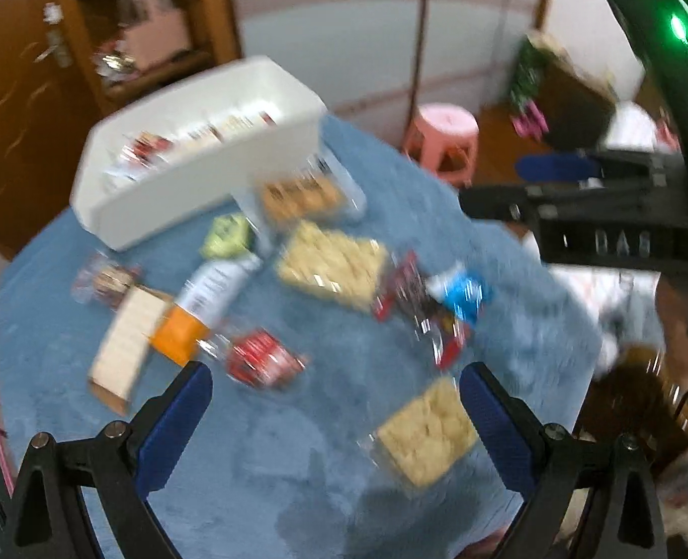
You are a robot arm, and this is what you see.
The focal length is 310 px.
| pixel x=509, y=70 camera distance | 61 inches |
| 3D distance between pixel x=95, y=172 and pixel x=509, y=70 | 92 inches |
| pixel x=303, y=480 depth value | 8 inches |
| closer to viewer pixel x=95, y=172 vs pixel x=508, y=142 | pixel x=95, y=172 |
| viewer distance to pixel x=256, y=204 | 12 inches |
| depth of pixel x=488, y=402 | 3 inches |
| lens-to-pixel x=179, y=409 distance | 3 inches |
